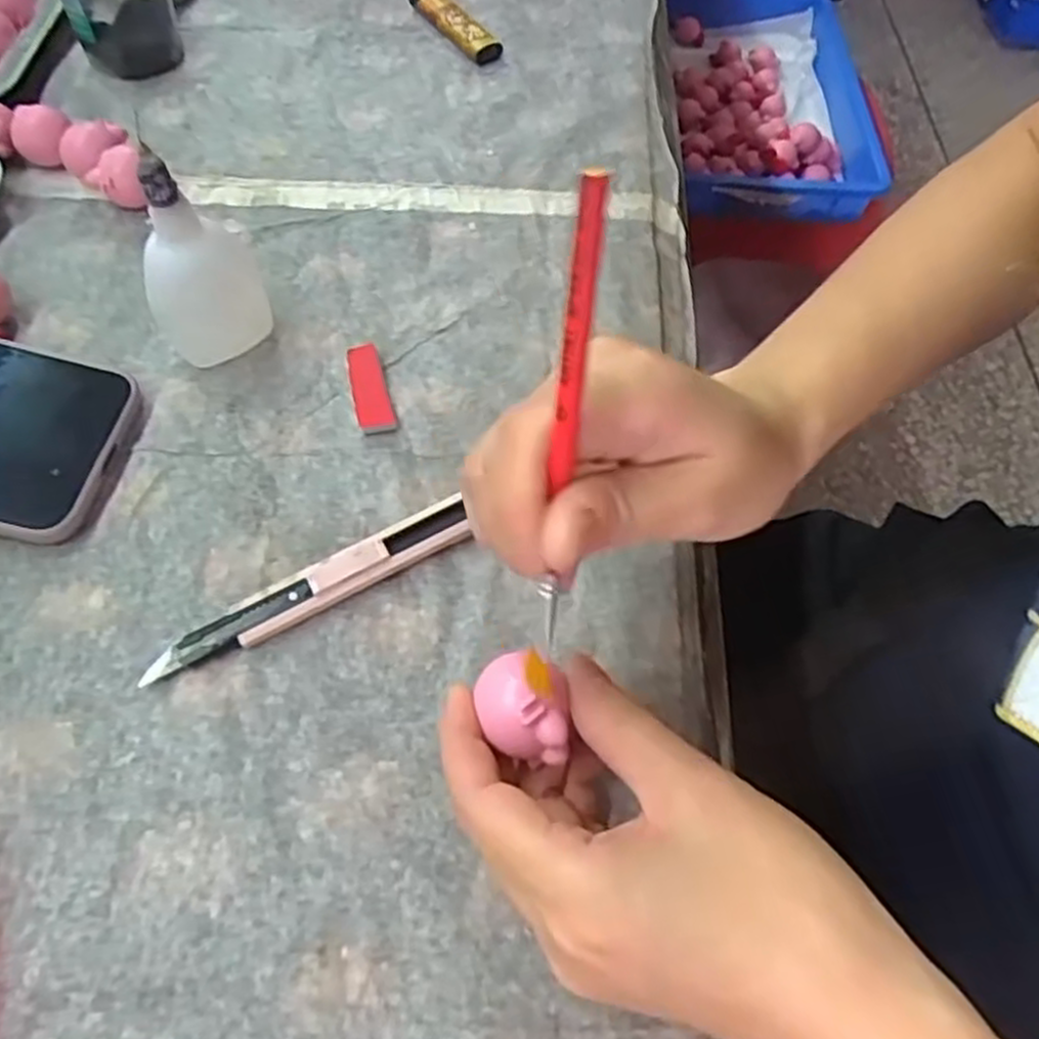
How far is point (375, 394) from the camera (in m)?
0.340
